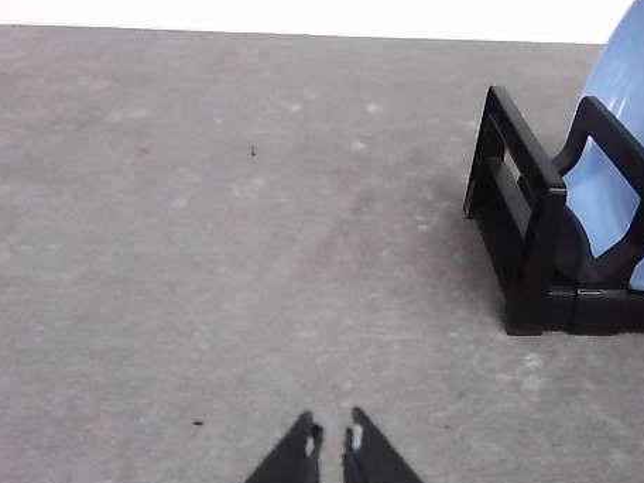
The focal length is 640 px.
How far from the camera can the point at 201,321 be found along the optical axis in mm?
308

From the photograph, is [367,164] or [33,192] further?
[367,164]

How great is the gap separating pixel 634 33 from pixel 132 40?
478mm

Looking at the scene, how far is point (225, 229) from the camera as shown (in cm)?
37.7

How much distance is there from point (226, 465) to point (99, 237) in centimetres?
17.7

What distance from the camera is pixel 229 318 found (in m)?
0.31

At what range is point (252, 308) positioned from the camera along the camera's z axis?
0.32 meters

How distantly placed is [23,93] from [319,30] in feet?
1.02

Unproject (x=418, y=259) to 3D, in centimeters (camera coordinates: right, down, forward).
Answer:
(5.4, 1.0, 35.9)

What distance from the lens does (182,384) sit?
0.27m

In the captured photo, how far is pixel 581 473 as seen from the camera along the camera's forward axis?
0.792 feet

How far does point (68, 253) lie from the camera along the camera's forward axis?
0.35 meters

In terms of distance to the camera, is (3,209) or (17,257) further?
(3,209)

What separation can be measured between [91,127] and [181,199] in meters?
0.13

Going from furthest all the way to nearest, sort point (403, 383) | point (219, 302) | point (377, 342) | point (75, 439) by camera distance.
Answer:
point (219, 302), point (377, 342), point (403, 383), point (75, 439)

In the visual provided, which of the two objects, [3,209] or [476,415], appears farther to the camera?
[3,209]

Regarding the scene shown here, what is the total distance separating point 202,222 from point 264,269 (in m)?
0.06

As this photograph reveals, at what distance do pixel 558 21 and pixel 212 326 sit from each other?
0.57 metres

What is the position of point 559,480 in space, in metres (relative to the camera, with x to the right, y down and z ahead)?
(0.090, 0.091, 0.238)

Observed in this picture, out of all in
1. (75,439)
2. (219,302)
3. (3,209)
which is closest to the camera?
(75,439)

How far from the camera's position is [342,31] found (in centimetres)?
70.5

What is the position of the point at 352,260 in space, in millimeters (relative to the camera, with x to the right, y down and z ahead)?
(17, 11, 356)

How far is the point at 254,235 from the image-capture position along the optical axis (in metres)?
0.37
